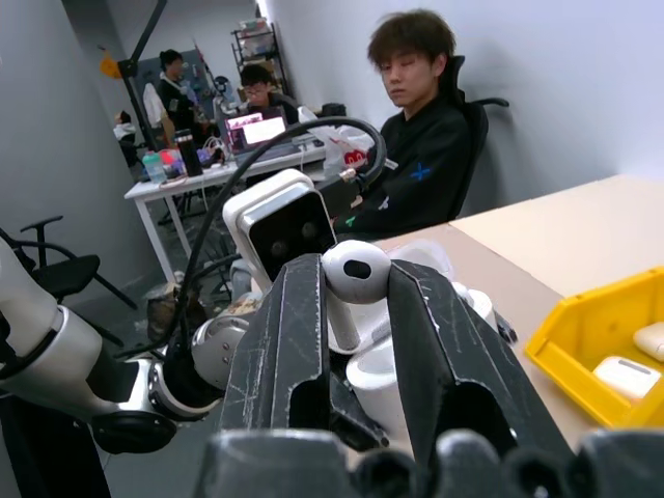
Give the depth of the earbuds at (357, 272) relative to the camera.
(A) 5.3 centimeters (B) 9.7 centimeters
B
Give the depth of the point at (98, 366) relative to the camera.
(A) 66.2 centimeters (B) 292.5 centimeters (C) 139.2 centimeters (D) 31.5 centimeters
D
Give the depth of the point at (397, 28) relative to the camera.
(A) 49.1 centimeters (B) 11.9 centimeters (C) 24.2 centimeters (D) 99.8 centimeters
D
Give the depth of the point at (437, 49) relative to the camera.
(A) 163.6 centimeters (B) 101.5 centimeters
B
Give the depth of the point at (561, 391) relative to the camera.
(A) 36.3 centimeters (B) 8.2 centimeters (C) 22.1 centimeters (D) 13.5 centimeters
A
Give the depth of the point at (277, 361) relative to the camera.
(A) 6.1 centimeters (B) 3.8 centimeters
A
